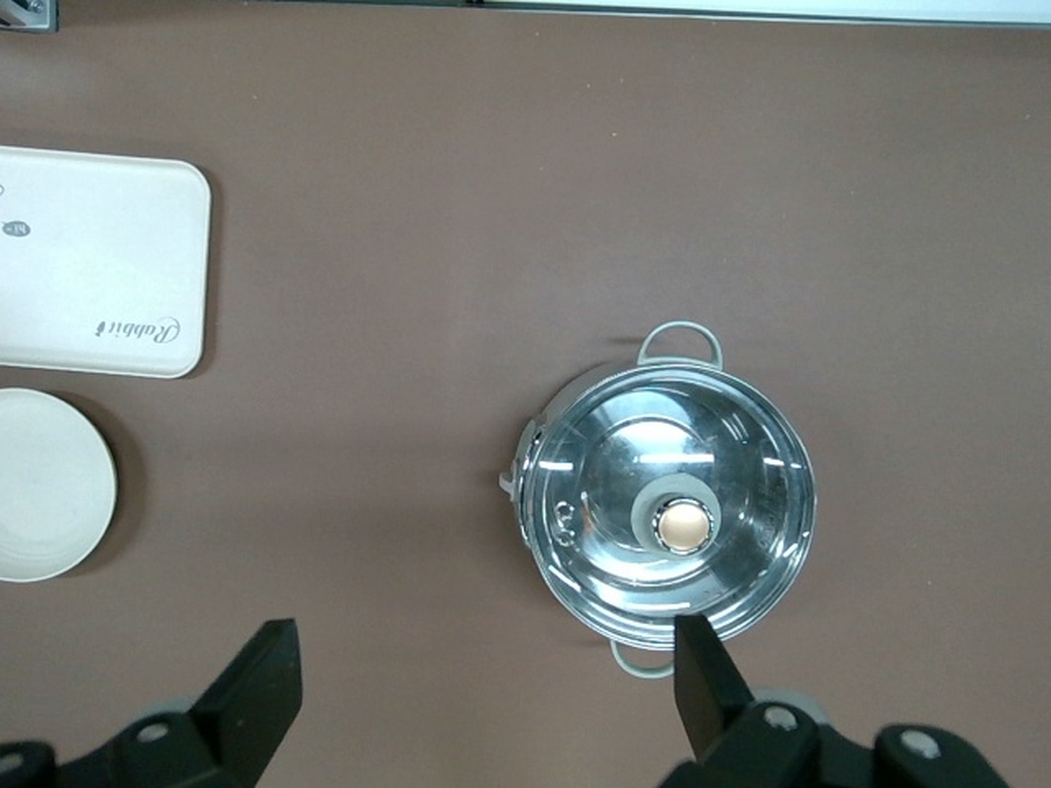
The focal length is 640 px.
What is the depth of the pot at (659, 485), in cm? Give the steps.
Actual span ~ 24.1 cm
Edges: (555, 593), (774, 407)
Span in pixels = sqrt((774 - 555)**2 + (593 - 407)**2) = 287 px
Distance = focal length * actual span / span in pixels = 640 * 24.1 / 287 = 53.7 cm
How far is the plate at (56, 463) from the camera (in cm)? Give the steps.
Actual span ~ 18.1 cm
Edges: (58, 399), (58, 573)
Span in pixels = 573 - 399 = 174 px
Distance = focal length * actual span / span in pixels = 640 * 18.1 / 174 = 66.6 cm
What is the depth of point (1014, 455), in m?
0.647
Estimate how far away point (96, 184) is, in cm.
64.0
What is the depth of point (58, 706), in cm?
67.5
